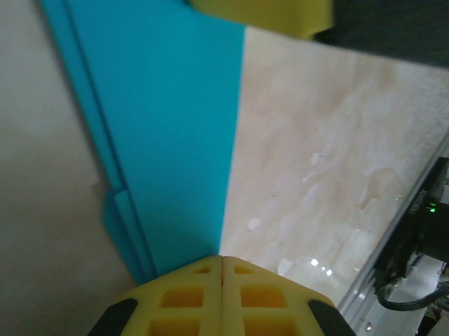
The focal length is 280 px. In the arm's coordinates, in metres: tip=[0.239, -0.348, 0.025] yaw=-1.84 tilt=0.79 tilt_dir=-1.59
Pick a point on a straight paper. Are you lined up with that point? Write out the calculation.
Straight paper: pixel (169, 140)
Spot straight below the gripper: (207, 261)
Error right in the picture ≈ -0.016 m
Error up in the picture ≈ 0.045 m
Picture right, in the arm's axes = (cos(yaw), sin(yaw)) = (cos(-1.84), sin(-1.84)) = (-0.266, -0.964)
Picture up, in the arm's axes = (-sin(yaw), cos(yaw)) = (0.964, -0.266)
Move = error right · picture right + error up · picture up = -0.016 · (-0.266, -0.964) + 0.045 · (0.964, -0.266) = (0.048, 0.003) m
Target = tip + move = (0.239, -0.348) + (0.048, 0.003) = (0.287, -0.345) m
Distance to move = √(0.048² + 0.003²) = 0.048 m
Lined up (within 0.02 m)? 0.048 ≥ 0.02, so no
